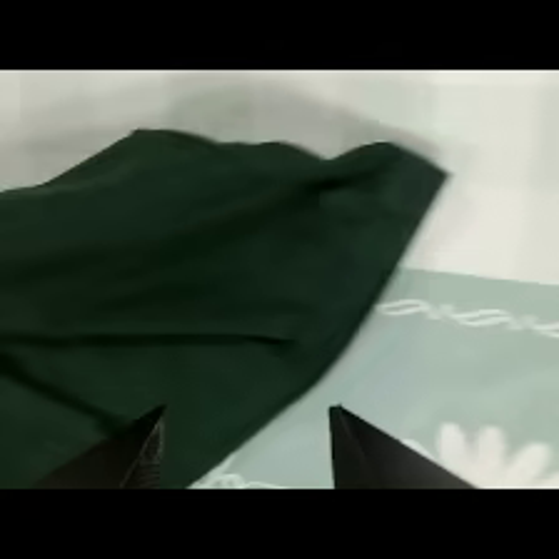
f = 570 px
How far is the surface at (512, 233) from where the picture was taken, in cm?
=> 24.8 centimetres from the camera.
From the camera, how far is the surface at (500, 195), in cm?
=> It's about 24.4 centimetres away.
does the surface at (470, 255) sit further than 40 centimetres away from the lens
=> No.
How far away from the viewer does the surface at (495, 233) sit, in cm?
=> About 25.0 centimetres.
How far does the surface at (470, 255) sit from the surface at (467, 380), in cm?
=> Looks like 6.1 centimetres.
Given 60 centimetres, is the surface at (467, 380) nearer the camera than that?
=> Yes.
